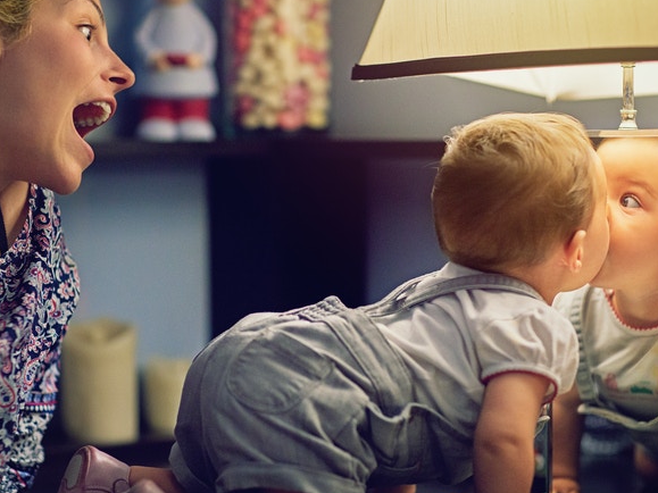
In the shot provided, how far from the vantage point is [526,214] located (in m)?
0.86

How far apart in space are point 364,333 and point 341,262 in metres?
1.16

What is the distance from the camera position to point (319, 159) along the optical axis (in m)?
2.16

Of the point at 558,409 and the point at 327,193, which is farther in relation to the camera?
the point at 327,193

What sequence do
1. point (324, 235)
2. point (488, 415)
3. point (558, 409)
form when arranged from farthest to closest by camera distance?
point (324, 235) > point (558, 409) > point (488, 415)

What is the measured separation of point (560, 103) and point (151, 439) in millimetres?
1081

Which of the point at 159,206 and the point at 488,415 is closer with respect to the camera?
the point at 488,415

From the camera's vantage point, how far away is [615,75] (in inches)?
47.3

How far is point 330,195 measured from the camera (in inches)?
83.3

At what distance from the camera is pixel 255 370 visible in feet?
2.80

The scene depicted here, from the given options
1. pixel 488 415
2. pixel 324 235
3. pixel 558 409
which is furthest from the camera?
pixel 324 235

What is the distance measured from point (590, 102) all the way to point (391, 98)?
559mm

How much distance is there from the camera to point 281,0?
2.26 meters

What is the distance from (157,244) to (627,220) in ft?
5.54

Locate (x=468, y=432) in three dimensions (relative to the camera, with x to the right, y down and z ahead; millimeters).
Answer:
(107, 142, 856)

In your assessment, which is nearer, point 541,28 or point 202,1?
point 541,28

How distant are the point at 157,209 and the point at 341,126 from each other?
1.52 feet

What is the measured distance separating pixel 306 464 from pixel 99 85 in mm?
422

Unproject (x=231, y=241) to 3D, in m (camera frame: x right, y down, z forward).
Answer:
(-0.21, -0.01, 2.45)

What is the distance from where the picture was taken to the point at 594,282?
954 mm

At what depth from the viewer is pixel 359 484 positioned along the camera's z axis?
826 millimetres

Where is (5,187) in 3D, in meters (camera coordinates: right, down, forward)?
(-0.31, -0.06, 1.07)

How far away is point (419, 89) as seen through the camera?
6.90 ft
